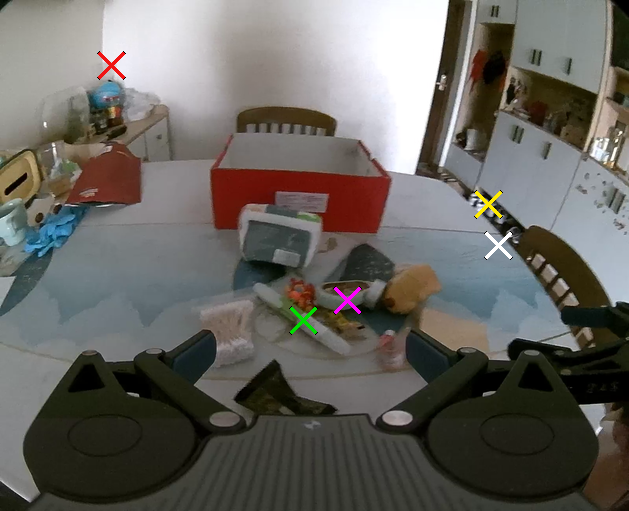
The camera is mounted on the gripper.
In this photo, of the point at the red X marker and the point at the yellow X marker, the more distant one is the point at the yellow X marker.
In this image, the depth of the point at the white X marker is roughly 53.4 cm.
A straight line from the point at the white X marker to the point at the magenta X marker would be 41.8 cm long.
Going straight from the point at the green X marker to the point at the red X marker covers 147.2 cm.
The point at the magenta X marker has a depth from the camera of 33.4 cm.
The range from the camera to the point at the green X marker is 32.2 cm.
